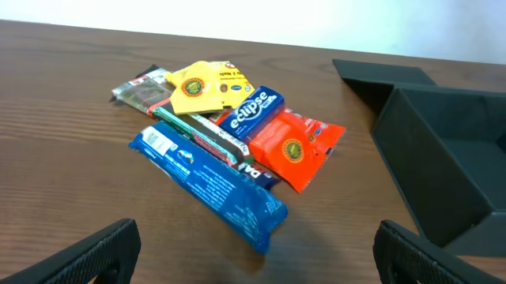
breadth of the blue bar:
42 mm
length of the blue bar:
167 mm
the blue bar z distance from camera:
236 mm
